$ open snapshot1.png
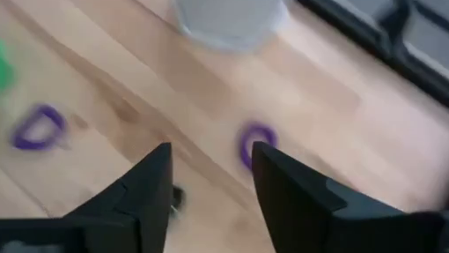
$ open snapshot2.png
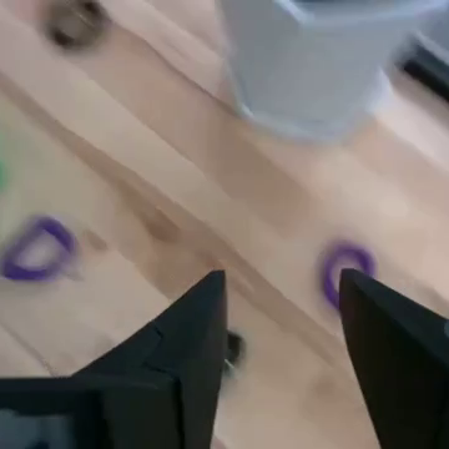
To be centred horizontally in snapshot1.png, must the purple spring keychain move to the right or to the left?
right
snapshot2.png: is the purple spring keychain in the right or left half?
left
